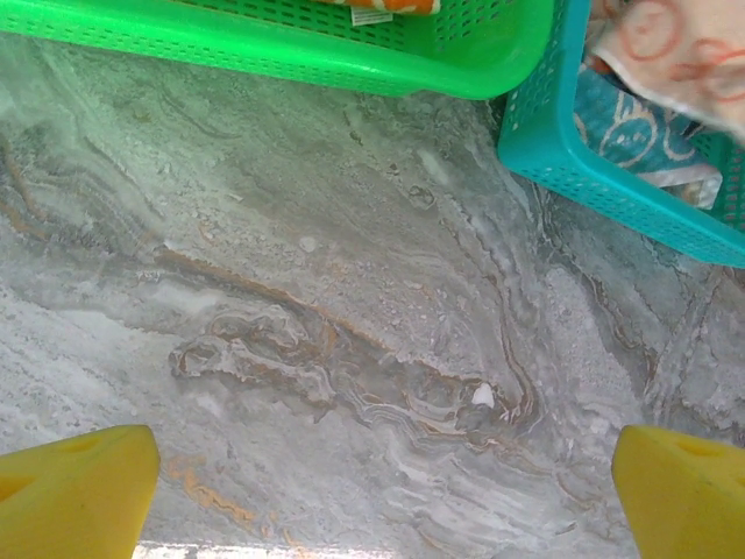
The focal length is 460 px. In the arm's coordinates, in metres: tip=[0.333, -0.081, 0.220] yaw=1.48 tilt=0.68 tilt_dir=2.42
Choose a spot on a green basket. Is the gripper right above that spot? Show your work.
Green basket: pixel (472, 51)
Where the gripper would land: (240, 362)
Gap right in the picture ≈ 0.127 m
Gap up in the picture ≈ 0.194 m
Picture right, in the arm's axes = (cos(yaw), sin(yaw)) = (cos(1.48), sin(1.48)) = (0.091, 0.996)
Picture up, in the arm's axes = (-sin(yaw), cos(yaw)) = (-0.996, 0.091)
Move = gap right · picture right + gap up · picture up = 0.127 · (0.091, 0.996) + 0.194 · (-0.996, 0.091) = (-0.182, 0.144) m
Target = tip + move = (0.333, -0.081) + (-0.182, 0.144) = (0.151, 0.063) m
Length of the move = √((-0.182)² + 0.144²) = 0.232 m
Lined up (within 0.02 m)? 0.232 ≥ 0.02, so no
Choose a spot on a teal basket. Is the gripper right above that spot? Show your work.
Teal basket: pixel (541, 146)
Where the gripper would land: (240, 362)
Gap right in the picture ≈ 0.177 m
Gap up in the picture ≈ 0.140 m
Picture right, in the arm's axes = (cos(yaw), sin(yaw)) = (cos(1.48), sin(1.48)) = (0.091, 0.996)
Picture up, in the arm's axes = (-sin(yaw), cos(yaw)) = (-0.996, 0.091)
Move = gap right · picture right + gap up · picture up = 0.177 · (0.091, 0.996) + 0.140 · (-0.996, 0.091) = (-0.123, 0.189) m
Target = tip + move = (0.333, -0.081) + (-0.123, 0.189) = (0.210, 0.108) m
Length of the move = √((-0.123)² + 0.189²) = 0.225 m
Lined up (within 0.02 m)? 0.225 ≥ 0.02, so no
